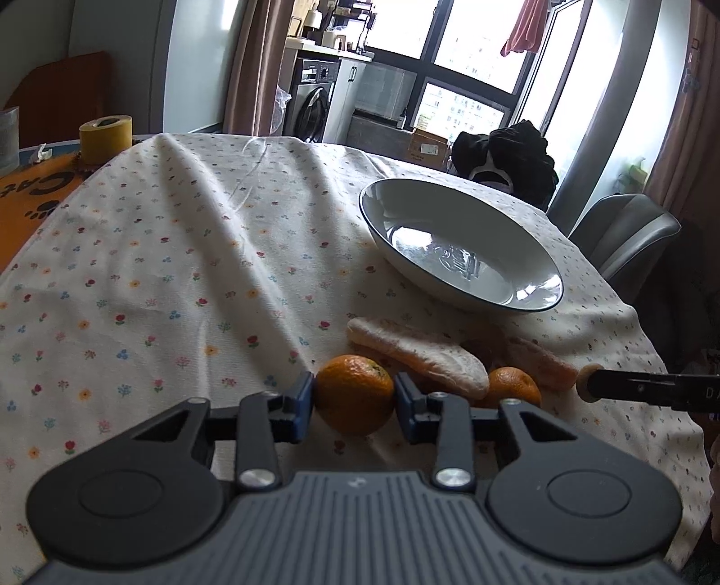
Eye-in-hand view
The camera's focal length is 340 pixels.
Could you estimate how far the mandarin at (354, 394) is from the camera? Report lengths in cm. About 13.0 cm.
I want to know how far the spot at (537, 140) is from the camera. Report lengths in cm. About 107.4 cm.
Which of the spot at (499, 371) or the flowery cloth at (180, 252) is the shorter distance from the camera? The spot at (499, 371).
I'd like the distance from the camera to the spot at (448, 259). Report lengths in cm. About 30.9 cm.
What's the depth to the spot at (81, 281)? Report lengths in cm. About 17.9 cm.
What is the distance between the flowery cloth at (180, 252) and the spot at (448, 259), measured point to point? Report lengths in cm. About 23.6 cm.
